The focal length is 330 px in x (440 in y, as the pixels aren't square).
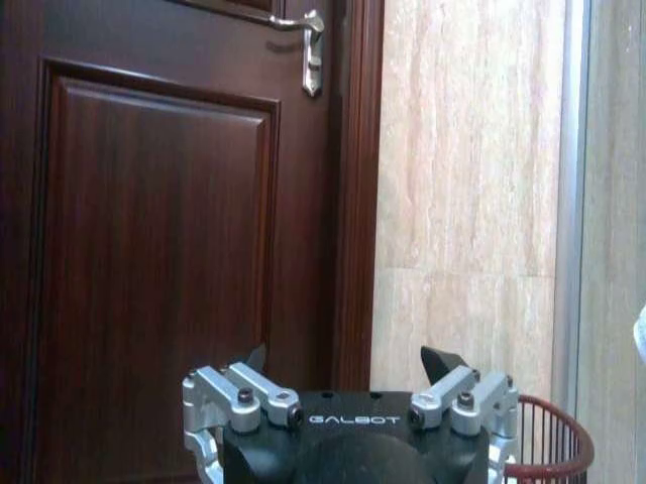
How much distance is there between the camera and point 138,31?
0.621 meters

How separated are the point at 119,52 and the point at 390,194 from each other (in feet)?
1.815

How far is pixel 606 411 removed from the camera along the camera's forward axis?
2.643 ft

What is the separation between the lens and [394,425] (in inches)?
4.97

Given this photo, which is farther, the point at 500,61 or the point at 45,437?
the point at 500,61

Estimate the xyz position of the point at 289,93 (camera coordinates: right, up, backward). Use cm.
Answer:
(-8.7, 24.4, -70.1)

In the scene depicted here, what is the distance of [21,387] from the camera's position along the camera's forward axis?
22.64 inches

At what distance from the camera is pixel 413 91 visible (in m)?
0.678

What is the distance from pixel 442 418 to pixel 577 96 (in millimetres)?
878

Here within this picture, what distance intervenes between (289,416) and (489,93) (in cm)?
76.5

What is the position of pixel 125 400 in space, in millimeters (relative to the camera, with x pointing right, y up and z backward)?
(-391, -223, -623)

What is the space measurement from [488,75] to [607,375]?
24.72 inches

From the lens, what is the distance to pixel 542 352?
2.476 feet

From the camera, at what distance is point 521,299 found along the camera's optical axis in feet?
2.436

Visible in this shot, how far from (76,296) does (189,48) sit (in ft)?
1.345

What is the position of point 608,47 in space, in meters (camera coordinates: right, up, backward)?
(0.688, 0.368, -0.819)

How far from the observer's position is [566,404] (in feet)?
2.414

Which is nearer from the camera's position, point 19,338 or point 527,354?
point 19,338

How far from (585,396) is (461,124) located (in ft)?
1.834

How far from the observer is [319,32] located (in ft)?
2.317
